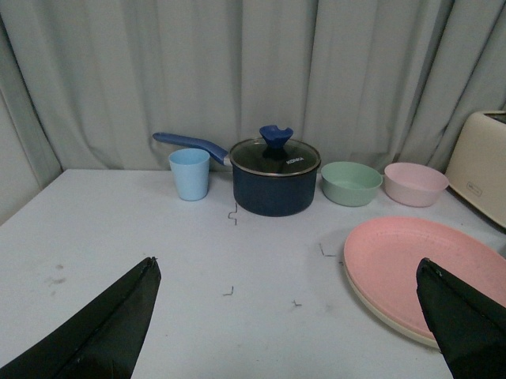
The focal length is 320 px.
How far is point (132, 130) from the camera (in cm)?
64.1
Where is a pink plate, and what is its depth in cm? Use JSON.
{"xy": [385, 248], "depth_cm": 48.4}
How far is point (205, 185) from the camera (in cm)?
61.6
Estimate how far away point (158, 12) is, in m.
0.520
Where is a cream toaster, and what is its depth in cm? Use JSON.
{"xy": [477, 166], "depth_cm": 58.8}
